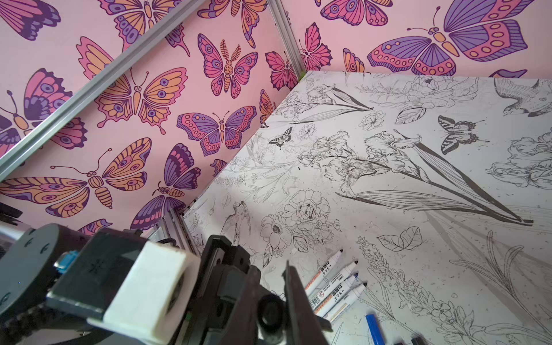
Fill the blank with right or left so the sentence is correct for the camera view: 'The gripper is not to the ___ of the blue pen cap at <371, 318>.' Right
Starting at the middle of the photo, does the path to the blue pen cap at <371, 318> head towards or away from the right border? Towards
